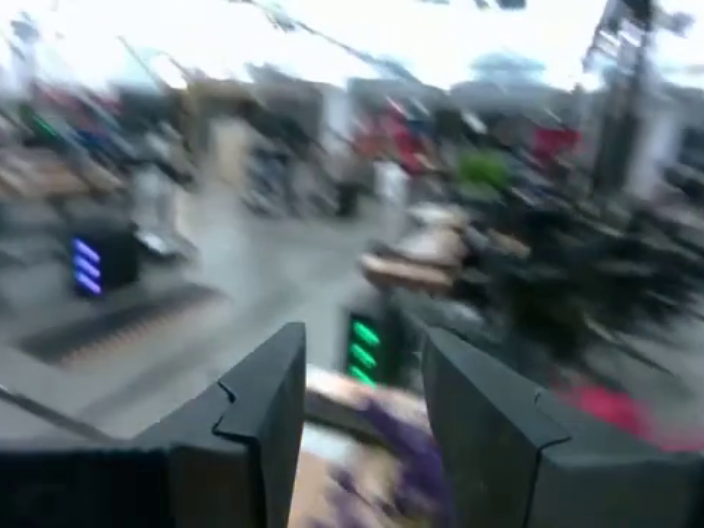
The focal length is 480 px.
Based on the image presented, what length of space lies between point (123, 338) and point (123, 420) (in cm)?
83.1

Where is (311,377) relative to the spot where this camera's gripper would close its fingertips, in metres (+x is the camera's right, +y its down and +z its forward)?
(-0.087, 0.211, 0.850)

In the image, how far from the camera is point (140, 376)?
2448 mm

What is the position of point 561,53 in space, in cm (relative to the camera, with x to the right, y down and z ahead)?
(192.1, -194.0, 447.0)

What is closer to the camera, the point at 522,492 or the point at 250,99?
the point at 522,492

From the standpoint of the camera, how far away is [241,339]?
2963 millimetres

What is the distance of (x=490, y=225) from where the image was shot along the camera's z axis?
73.58 inches

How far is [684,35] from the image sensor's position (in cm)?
377.9

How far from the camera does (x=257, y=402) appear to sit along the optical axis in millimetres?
68

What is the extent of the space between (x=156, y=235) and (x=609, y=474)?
4.676 m

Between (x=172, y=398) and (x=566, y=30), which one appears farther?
(x=566, y=30)

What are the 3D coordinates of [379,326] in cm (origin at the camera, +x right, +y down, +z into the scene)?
(12.1, 28.5, 218.2)

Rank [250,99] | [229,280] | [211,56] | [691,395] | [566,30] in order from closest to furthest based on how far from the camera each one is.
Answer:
[691,395]
[229,280]
[566,30]
[211,56]
[250,99]

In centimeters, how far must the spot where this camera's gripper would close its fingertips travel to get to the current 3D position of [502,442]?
4.4

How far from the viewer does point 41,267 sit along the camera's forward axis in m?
3.557

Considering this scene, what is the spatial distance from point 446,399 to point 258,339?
2.995 metres

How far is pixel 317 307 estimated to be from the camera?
357.4 cm

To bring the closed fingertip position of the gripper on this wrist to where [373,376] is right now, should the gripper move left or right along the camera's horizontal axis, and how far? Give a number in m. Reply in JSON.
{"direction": "right", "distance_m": 0.095}

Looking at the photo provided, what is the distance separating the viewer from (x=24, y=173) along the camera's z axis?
2978mm

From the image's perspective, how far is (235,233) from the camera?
5.129 metres

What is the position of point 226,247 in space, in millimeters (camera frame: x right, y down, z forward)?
(-1278, -170, 4773)

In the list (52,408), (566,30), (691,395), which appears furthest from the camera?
(566,30)

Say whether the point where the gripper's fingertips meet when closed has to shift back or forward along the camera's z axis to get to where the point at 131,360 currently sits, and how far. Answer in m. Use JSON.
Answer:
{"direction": "forward", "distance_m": 2.470}

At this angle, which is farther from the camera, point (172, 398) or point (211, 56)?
point (211, 56)

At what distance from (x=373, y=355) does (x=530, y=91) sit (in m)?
3.500

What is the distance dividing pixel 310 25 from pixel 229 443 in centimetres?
568.5

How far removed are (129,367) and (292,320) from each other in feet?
3.689
